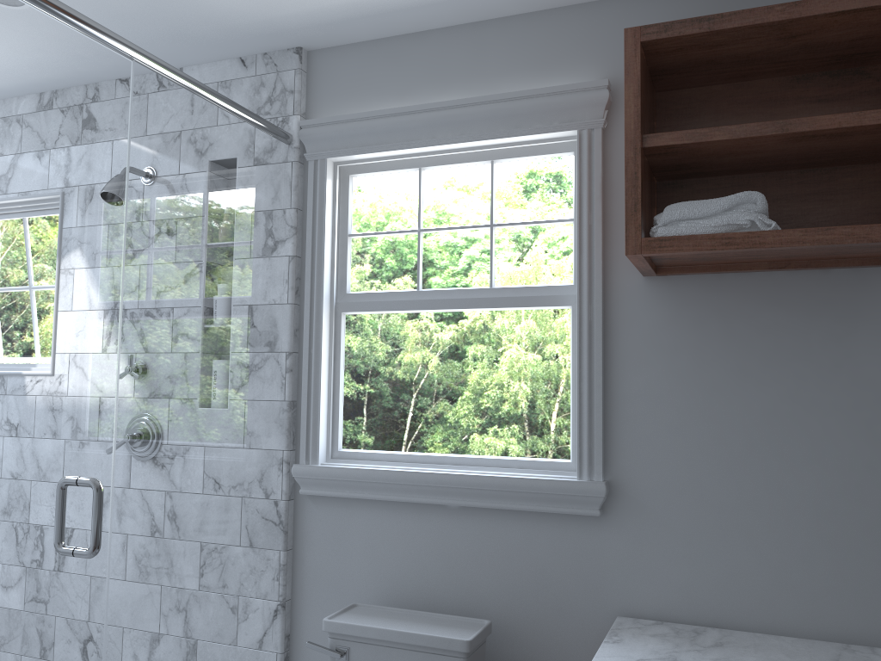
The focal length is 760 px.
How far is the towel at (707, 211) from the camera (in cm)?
191.0
